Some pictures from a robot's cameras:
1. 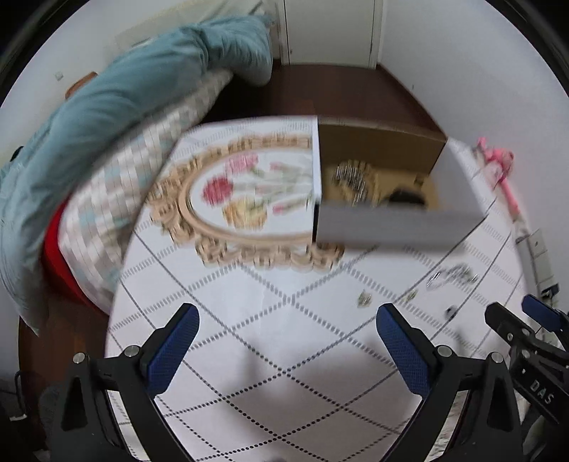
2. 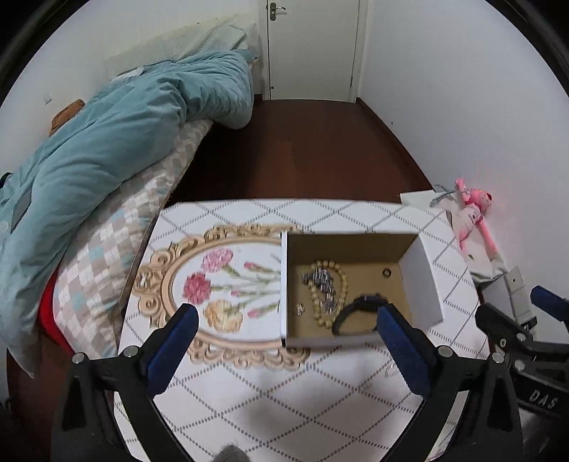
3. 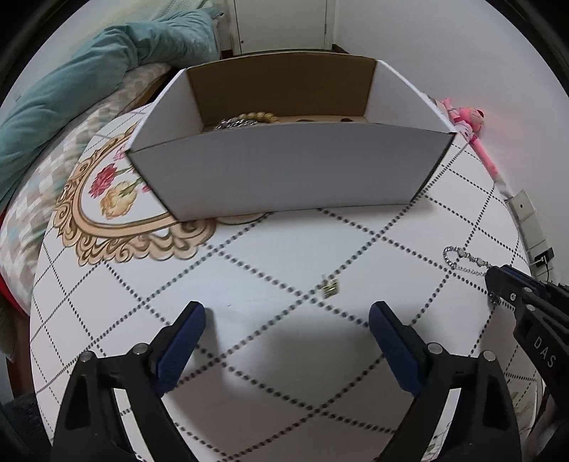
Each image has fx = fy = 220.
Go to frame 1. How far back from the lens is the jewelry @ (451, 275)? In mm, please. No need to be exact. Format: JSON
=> {"value_mm": 192}
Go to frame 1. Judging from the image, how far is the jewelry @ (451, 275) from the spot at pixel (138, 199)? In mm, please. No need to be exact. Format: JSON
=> {"value_mm": 454}
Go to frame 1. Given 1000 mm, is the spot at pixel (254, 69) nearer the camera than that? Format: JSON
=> {"value": true}
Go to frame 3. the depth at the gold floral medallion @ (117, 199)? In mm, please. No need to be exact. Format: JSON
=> {"value_mm": 158}
